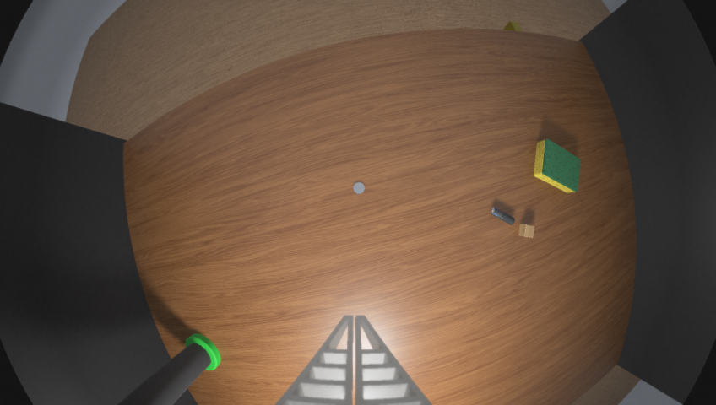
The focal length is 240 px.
<question>Quick one: depth of the block near <526, 230>?
A) 3120 millimetres B) 725 millimetres C) 1504 millimetres D) 350 millimetres</question>
<answer>D</answer>
<question>Quick one: depth of the coin near <359, 187>?
A) 379 millimetres B) 181 millimetres</question>
<answer>A</answer>
<question>Quick one: depth of point <228, 296>?
A) 594 millimetres B) 159 millimetres C) 247 millimetres D) 382 millimetres</question>
<answer>D</answer>
<question>Quick one: depth of the battery near <502, 216>?
A) 556 millimetres B) 1328 millimetres C) 859 millimetres D) 360 millimetres</question>
<answer>D</answer>
<question>Quick one: depth of the sponge near <556, 166>?
A) 339 millimetres B) 230 millimetres</question>
<answer>A</answer>
